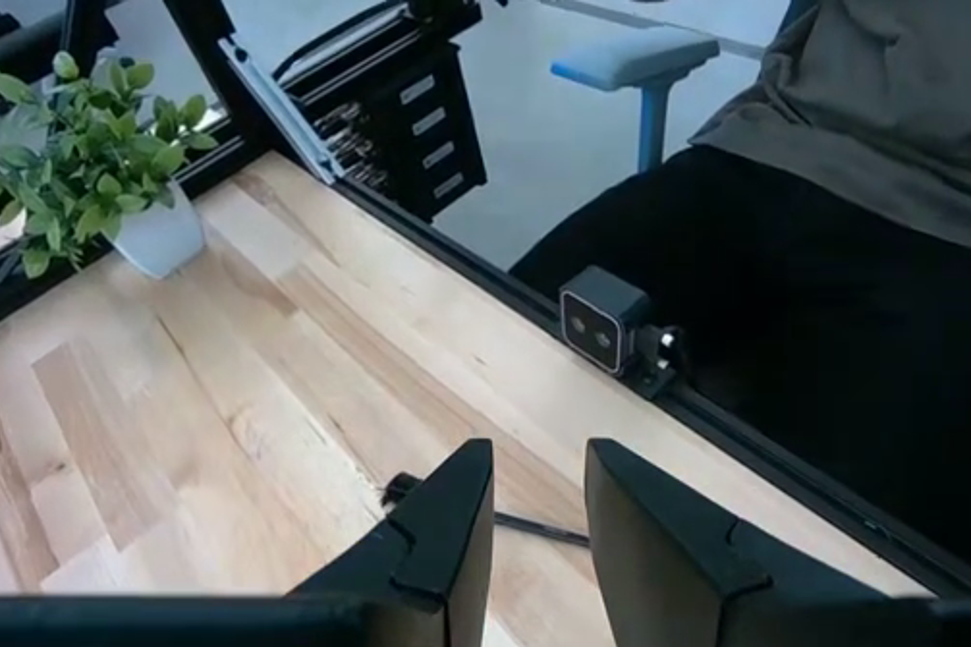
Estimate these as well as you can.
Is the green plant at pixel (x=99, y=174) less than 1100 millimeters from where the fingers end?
Yes.
